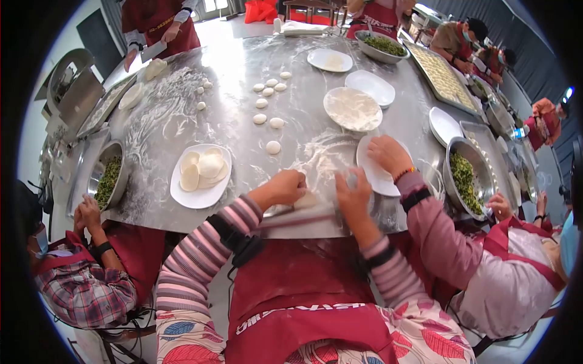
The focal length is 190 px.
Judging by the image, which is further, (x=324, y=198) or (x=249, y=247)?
(x=324, y=198)

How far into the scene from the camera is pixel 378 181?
0.45 metres

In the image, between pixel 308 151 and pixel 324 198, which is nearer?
pixel 324 198

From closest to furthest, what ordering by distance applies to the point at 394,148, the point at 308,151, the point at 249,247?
the point at 249,247 → the point at 394,148 → the point at 308,151

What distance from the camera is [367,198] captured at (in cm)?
33.5

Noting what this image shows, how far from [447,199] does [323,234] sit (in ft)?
1.41

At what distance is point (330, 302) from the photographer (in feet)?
1.08

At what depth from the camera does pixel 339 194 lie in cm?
34.9

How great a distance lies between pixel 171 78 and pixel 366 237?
102.9cm

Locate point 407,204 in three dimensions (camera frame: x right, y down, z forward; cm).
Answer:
(21.7, 4.3, 33.7)

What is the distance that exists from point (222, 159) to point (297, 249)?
12.26 inches

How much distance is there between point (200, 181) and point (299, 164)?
262mm

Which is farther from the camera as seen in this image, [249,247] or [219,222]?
[249,247]

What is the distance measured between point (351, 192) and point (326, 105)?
0.28m

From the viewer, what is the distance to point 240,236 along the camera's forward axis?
1.000 feet

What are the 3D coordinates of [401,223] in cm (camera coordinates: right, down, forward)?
(26.5, 10.5, 43.4)

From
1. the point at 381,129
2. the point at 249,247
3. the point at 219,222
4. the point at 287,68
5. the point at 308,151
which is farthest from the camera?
the point at 287,68

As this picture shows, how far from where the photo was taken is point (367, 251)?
1.131 feet

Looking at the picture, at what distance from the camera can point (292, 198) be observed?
14.01 inches

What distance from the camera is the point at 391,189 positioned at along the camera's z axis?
44.2 centimetres

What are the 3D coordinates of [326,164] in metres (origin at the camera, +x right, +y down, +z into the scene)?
(0.064, -0.048, 0.477)

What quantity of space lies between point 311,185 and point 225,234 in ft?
0.80

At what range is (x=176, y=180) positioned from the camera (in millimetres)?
432
